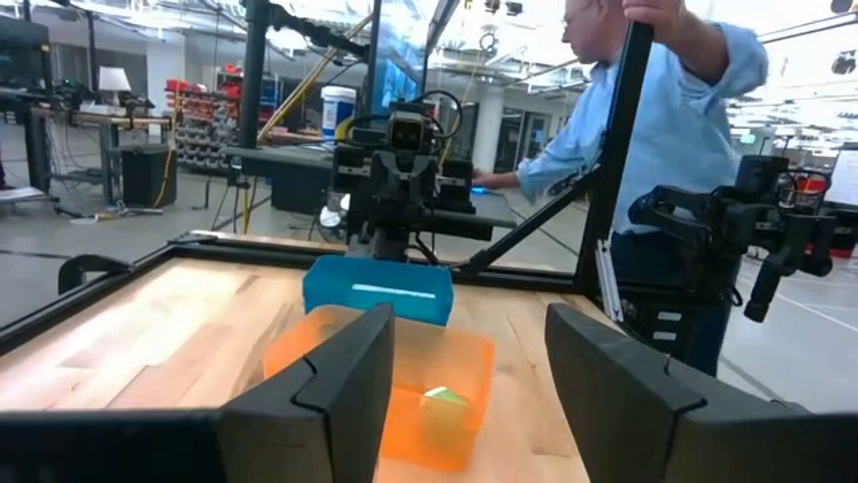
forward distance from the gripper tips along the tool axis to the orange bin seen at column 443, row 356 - 261 mm
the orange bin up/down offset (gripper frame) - Down by 188 mm
